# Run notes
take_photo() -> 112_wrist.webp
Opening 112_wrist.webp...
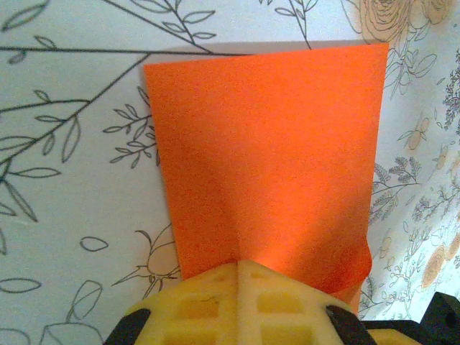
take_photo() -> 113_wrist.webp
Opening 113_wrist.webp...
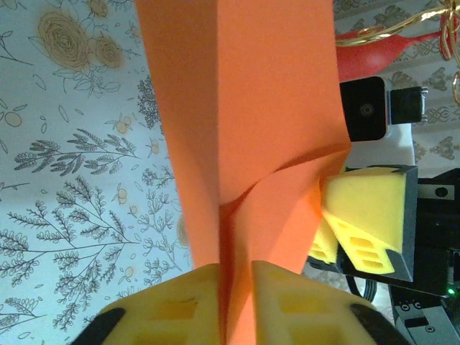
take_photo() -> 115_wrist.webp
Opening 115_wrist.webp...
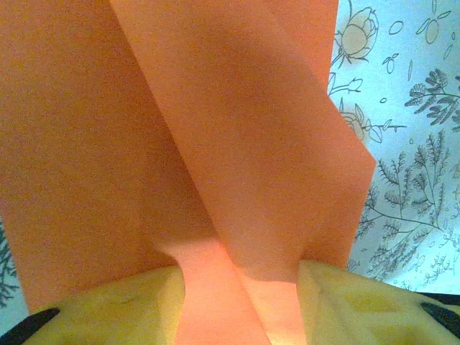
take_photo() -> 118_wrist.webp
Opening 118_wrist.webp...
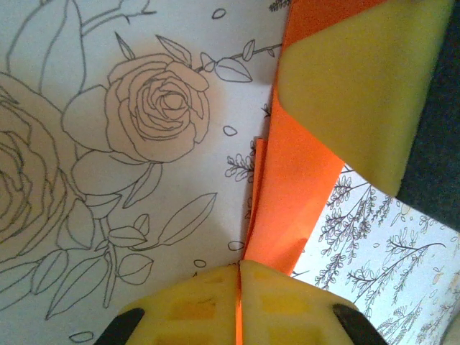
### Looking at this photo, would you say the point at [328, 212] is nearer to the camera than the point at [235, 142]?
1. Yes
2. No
2

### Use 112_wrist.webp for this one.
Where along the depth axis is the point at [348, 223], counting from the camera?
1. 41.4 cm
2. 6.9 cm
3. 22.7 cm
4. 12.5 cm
4

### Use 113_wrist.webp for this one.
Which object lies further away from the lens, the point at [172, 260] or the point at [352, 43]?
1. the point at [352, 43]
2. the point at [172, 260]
1

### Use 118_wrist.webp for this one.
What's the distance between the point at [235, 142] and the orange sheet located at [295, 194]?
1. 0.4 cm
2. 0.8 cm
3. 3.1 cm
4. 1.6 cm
3

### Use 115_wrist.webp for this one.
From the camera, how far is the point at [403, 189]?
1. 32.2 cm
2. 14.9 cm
2

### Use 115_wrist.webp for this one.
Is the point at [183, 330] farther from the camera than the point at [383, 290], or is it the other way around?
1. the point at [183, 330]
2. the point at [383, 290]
1

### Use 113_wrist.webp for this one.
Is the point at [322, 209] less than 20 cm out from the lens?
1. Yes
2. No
1

